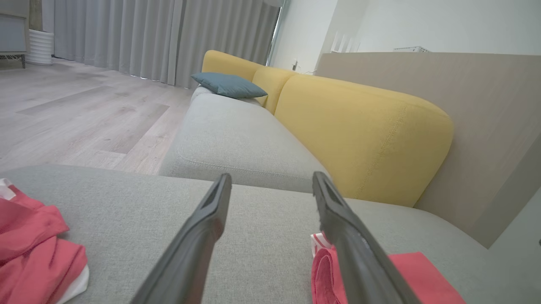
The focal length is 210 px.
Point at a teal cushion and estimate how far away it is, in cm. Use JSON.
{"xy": [230, 85], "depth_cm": 158.4}
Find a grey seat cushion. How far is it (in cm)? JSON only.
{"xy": [233, 140], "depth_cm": 69.8}
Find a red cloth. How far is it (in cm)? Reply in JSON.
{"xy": [42, 260], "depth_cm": 16.7}
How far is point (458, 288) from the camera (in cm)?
32.0
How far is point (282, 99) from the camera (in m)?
1.511
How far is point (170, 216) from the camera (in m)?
0.294
